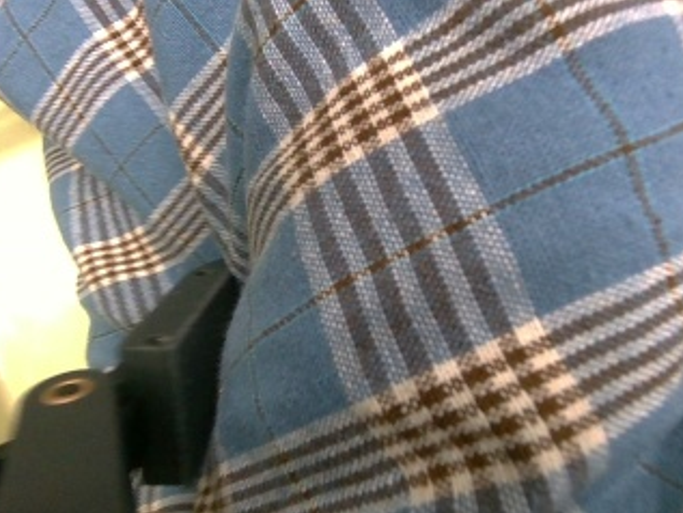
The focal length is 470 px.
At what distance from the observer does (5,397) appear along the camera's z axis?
0.123 meters

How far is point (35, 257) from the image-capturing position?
13.5 centimetres

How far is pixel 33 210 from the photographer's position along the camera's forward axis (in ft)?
0.455

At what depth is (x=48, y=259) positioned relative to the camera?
135 millimetres

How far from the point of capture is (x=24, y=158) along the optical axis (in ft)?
0.469

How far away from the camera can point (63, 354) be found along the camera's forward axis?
0.420 feet

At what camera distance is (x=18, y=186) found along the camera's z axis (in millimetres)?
141
